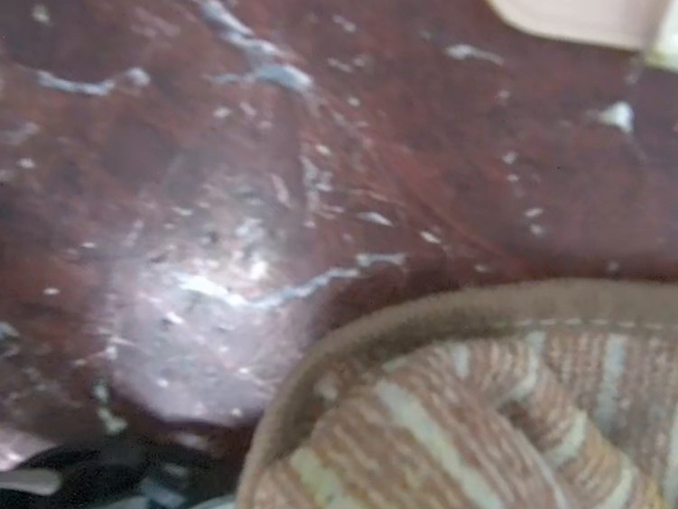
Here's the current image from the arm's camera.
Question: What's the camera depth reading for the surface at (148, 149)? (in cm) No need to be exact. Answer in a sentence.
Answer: In this image, the depth of the surface at (148, 149) is roughly 9 cm.

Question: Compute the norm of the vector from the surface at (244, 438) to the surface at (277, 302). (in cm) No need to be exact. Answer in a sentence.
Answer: Between the surface at (244, 438) and the surface at (277, 302), the distance is 3 cm.

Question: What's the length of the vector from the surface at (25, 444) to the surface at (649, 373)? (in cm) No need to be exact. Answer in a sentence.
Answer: The surface at (649, 373) lies at a distance from the surface at (25, 444) of about 11 cm.

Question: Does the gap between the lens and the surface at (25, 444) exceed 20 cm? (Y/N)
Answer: N.

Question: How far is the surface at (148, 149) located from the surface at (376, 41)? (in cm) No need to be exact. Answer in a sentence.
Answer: The Euclidean distance from the surface at (148, 149) to the surface at (376, 41) measures 4 cm.

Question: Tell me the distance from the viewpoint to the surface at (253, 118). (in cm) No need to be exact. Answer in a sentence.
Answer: The picture puts the surface at (253, 118) at a depth of 9 cm.

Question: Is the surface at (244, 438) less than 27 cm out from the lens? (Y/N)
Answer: Y.

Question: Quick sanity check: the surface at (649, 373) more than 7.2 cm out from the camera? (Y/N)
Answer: Y.

